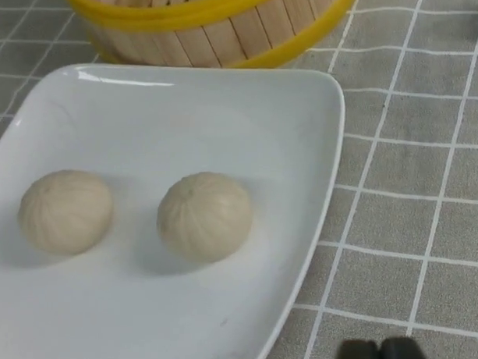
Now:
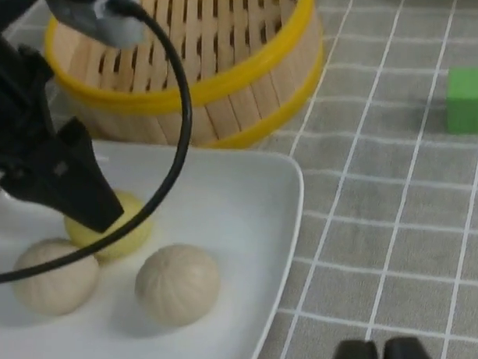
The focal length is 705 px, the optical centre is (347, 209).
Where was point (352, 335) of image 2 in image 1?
[405, 269]
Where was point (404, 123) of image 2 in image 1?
[459, 33]
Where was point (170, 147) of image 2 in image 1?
[192, 69]
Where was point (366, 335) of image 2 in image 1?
[422, 270]
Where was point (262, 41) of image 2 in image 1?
out of view
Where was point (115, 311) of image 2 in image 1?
[136, 247]
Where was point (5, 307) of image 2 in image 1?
[18, 246]
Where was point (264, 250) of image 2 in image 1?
[302, 176]
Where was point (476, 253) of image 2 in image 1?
out of view
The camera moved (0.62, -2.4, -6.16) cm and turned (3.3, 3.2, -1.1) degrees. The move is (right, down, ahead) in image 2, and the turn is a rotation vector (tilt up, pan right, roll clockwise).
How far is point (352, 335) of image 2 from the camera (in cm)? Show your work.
Match in image 1: (405, 269)
Lens distortion: small
Corrected for the turn = (405, 269) rotated by (-3.3, -3.2, 1.1) degrees = (364, 311)
Shift in y = 311 − 335 = -24 px
Pixels from centre = 311 − 209 = 102 px
Depth = (focal length × move down − pixels from centre × move ahead) / shift = (705 × (-2.4) − 102 × (-6.16)) / (-24) = (-1692 − (-628.32)) / (-24) = -1063.68 / (-24) = 44.3 cm
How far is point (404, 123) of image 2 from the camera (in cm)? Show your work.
Match in image 1: (459, 33)
Lens distortion: small
Corrected for the turn = (459, 33) rotated by (-3.3, -3.2, 1.1) degrees = (421, 78)
Shift in y = 78 − 123 = -45 px
Pixels from centre = 78 − 209 = -131 px
Depth = (focal length × move down − pixels from centre × move ahead) / shift = (705 × (-2.4) − (-131) × (-6.16)) / (-45) = (-1692 − 806.96) / (-45) = -2498.96 / (-45) = 55.5 cm
